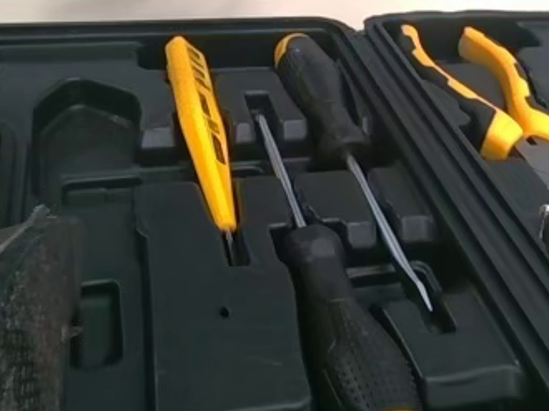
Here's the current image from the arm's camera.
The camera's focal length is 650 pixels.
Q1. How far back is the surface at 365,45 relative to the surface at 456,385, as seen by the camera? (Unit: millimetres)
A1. 121

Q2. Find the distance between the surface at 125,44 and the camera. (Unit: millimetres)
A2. 288

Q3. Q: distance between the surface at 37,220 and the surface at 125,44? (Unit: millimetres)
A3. 214

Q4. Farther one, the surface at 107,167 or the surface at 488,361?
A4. surface at 107,167

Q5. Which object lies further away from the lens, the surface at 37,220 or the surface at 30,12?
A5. surface at 30,12

